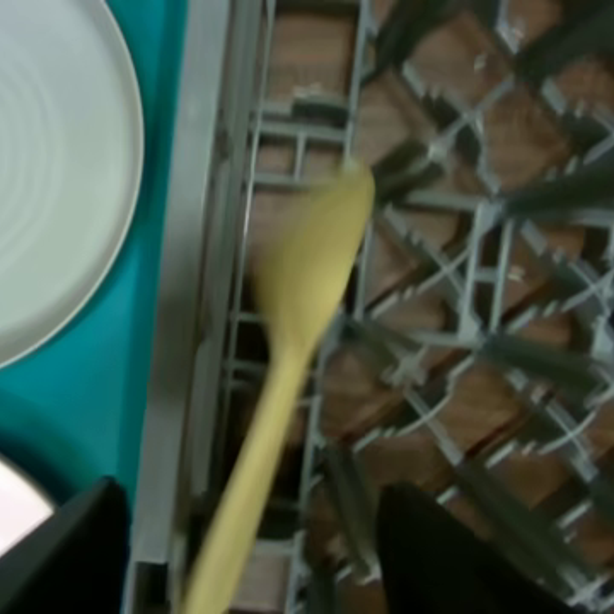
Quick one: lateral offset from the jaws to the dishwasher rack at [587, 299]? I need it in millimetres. That's 128 mm to the right.
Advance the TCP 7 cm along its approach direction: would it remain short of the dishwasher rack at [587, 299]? Yep.
